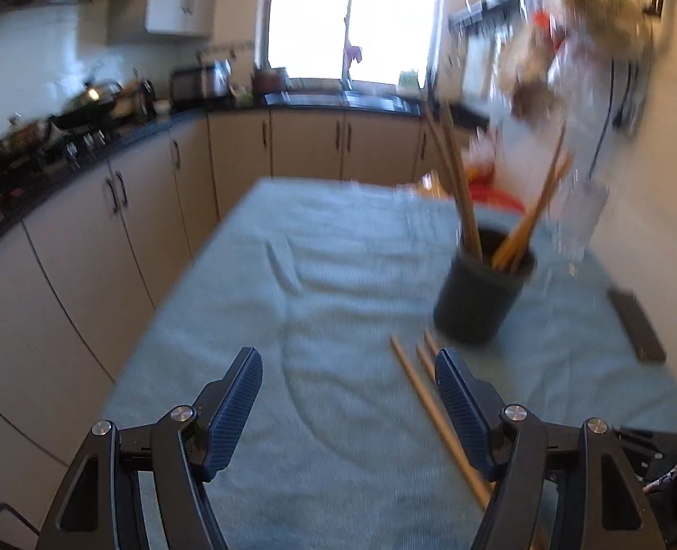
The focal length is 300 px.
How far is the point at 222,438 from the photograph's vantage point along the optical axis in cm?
7.4

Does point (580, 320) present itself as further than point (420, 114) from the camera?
No

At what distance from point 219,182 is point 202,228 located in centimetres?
27.4

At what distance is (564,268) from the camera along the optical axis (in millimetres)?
412

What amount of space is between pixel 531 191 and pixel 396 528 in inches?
42.69

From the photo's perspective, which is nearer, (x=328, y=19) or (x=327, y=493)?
(x=327, y=493)

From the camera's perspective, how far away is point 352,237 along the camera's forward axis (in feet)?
1.408

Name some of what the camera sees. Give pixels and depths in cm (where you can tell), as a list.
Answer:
- dark countertop [165, 121]: 100.3 cm
- pale blue-green cloth [331, 290]: 33.6 cm
- bright window [352, 15]

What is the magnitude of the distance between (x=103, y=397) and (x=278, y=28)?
2248 mm

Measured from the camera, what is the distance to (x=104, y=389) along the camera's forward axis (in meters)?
0.758

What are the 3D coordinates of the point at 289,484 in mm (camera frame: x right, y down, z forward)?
(-36, 145, 171)

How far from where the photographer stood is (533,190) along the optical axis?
87.4 cm

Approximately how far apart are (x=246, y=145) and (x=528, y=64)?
1.330 meters

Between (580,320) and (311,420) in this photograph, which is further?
(580,320)

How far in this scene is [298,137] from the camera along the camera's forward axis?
4.525ft

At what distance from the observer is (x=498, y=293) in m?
0.234

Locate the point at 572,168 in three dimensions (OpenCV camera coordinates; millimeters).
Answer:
(674, -308, 638)

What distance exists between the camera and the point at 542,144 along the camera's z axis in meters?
0.787
